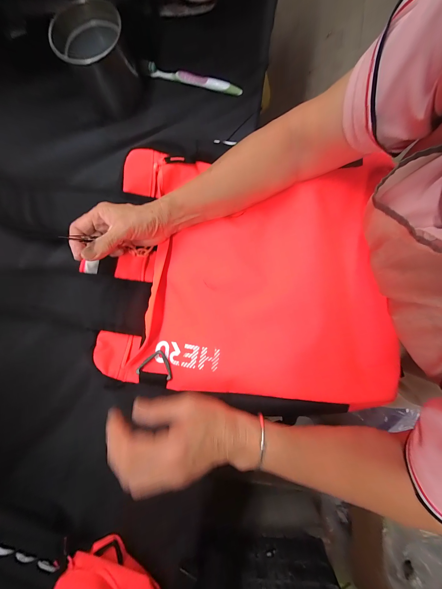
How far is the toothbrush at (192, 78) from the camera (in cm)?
39.1
